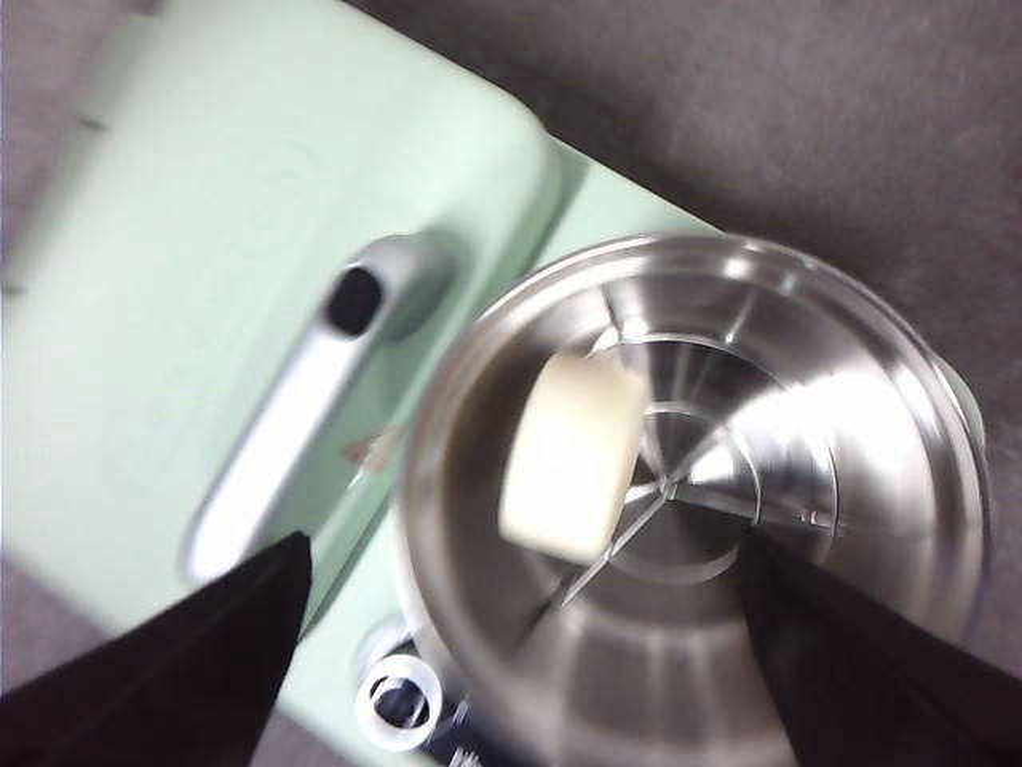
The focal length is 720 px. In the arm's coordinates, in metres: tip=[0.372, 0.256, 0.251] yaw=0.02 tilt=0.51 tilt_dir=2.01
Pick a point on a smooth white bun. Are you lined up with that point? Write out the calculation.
Smooth white bun: pixel (572, 454)
Where the gripper would land: (589, 511)
Gap right in the image ≈ -0.005 m
Gap up in the image ≈ 0.016 m
Image right, in the arm's axes = (cos(yaw), sin(yaw)) = (cos(0.02), sin(0.02)) = (1.000, 0.020)
Image up, in the arm's axes = (-sin(yaw), cos(yaw)) = (-0.020, 1.000)
Move = gap right · image right + gap up · image up = -0.005 · (1.000, 0.020) + 0.016 · (-0.020, 1.000) = (-0.005, 0.016) m
Goal = tip + move = (0.372, 0.256) + (-0.005, 0.016) = (0.367, 0.272) m
Length of the move = √((-0.005)² + 0.016²) = 0.017 m
Lined up (within 0.02 m)? 0.017 < 0.02, so yes
